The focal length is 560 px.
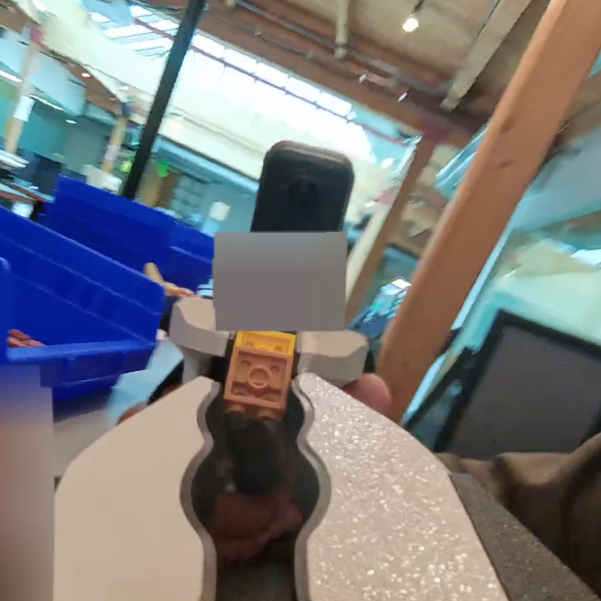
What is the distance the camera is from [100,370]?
41.3 cm

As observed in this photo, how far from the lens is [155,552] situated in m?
0.072

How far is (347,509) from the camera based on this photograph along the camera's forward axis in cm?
8.3

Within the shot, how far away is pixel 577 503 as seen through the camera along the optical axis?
0.364 m

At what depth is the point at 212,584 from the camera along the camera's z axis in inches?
2.68
